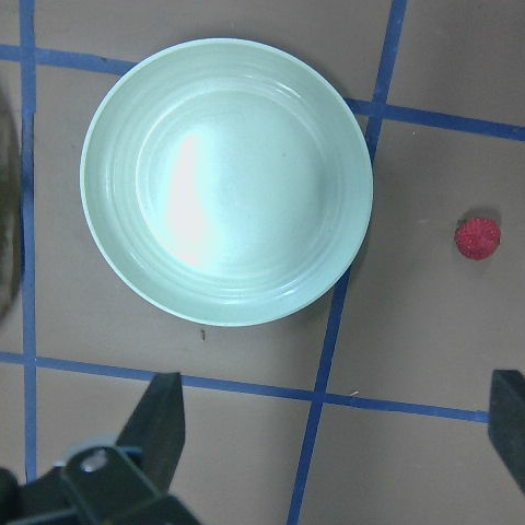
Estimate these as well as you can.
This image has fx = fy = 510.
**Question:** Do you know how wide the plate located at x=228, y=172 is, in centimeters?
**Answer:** around 19.7 centimeters

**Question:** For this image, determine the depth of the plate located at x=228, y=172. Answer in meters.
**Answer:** around 0.366 meters

